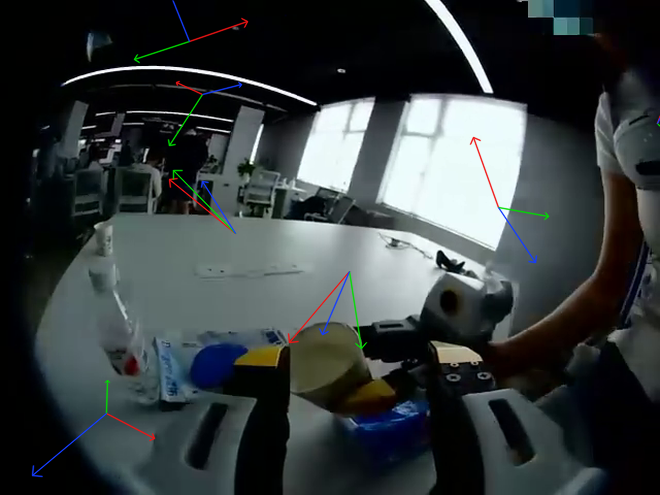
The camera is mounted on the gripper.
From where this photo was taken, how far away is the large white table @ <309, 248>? The large white table @ <309, 248> sits about 0.84 m away.
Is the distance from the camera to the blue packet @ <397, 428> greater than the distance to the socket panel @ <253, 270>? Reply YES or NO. NO.
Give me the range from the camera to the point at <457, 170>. Around 2.24 m.
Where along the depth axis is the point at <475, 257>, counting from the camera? Roughly 2.05 m from the viewpoint.
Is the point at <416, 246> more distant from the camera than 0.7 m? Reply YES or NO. YES.
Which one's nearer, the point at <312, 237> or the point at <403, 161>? The point at <312, 237> is the nearer one.
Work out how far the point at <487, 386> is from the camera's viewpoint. That's 0.06 m.
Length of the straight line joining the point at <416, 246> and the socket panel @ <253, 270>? approx 1.18 m
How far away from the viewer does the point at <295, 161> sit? It's about 4.41 m away.
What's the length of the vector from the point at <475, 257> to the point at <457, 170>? Close to 1.04 m.
